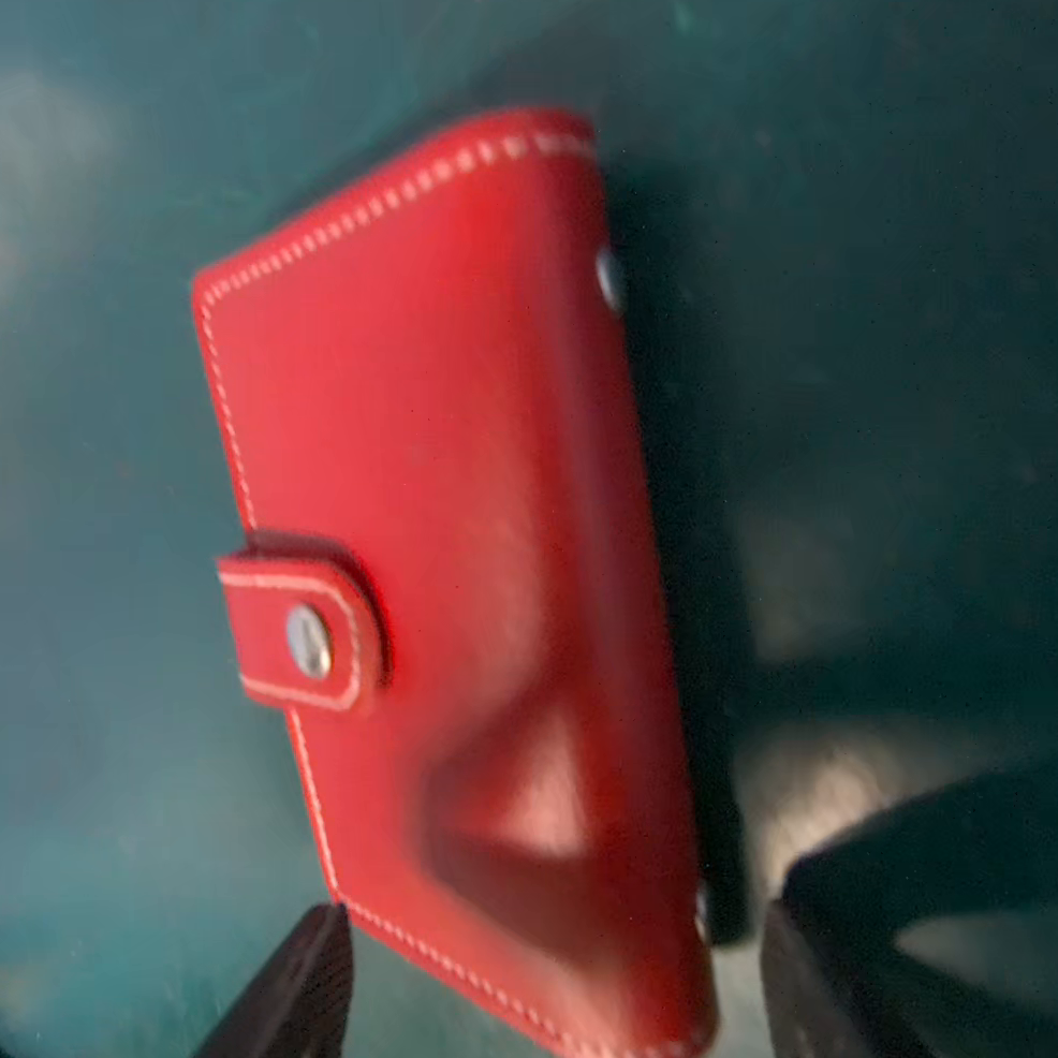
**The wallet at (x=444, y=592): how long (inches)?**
4.1 in.

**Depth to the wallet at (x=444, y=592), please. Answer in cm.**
9.0 cm.

